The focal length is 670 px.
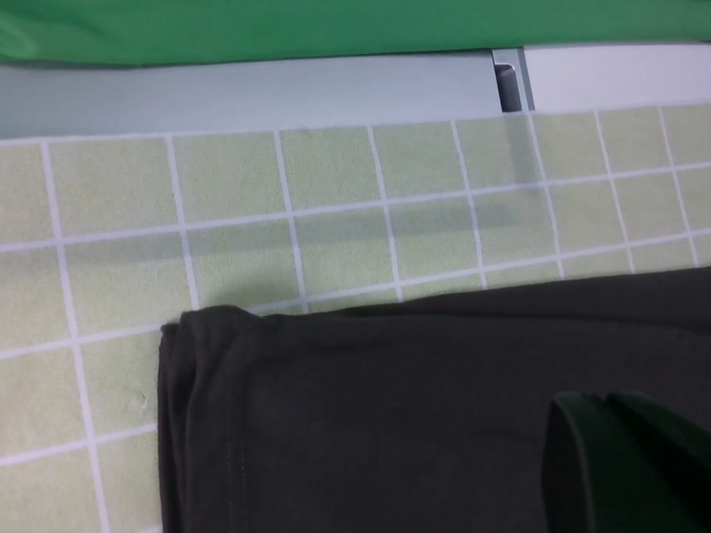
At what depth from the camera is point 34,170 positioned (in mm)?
257

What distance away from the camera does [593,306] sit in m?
0.346

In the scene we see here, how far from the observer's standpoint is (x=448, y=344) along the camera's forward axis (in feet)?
1.000

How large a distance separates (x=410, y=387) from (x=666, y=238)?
182 millimetres

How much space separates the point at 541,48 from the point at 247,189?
18.4 centimetres

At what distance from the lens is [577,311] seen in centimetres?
34.1

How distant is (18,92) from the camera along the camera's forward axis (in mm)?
261

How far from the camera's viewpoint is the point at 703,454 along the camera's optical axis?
0.301 ft

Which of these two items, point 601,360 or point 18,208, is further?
point 601,360

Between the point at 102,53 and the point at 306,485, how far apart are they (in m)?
0.193

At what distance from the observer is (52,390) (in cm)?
24.8

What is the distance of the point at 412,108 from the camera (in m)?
0.326

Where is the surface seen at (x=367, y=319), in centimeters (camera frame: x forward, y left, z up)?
(29.2, -0.5, -2.3)

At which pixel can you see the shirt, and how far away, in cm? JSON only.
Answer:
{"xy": [387, 414], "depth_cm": 29.0}

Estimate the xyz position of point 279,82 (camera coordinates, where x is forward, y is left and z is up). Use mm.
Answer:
(302, 34, 83)

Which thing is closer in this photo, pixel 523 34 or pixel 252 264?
pixel 252 264

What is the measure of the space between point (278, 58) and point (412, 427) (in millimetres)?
174

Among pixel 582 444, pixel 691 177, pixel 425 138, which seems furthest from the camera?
pixel 691 177
